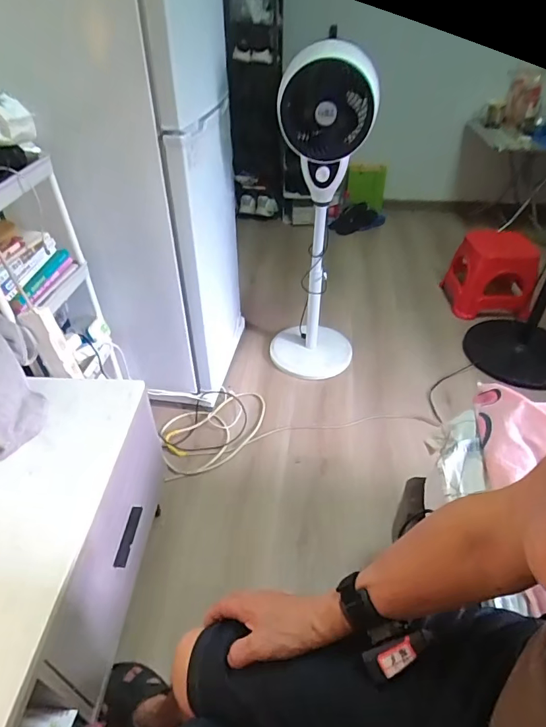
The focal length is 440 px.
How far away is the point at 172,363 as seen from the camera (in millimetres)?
1568

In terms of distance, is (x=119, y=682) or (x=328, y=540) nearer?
(x=119, y=682)

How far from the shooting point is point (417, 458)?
1.295m

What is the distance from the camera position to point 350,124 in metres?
1.260

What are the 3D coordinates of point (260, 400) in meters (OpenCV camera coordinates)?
(-0.045, 0.131, 1.544)

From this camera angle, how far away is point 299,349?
167.5 centimetres

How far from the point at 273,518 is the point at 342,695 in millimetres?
737

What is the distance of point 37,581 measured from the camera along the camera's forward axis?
23.73 inches

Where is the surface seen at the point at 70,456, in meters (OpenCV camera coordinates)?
(-0.363, 0.166, 0.786)

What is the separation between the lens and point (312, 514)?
3.864 feet

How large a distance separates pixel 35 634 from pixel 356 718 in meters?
0.400

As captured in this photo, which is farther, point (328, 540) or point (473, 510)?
point (328, 540)

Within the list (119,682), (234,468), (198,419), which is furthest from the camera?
(198,419)

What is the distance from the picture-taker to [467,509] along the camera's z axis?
0.378 m

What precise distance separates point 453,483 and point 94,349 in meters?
0.894

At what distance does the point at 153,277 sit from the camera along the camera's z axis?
4.249 feet

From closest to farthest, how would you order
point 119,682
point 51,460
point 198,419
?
1. point 51,460
2. point 119,682
3. point 198,419

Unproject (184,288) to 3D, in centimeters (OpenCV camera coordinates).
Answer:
(-28.5, -24.0, 140.8)

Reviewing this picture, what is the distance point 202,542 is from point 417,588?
0.802 meters

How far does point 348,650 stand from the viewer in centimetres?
46.0

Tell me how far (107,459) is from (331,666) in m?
0.498

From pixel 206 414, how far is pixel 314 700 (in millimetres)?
1055
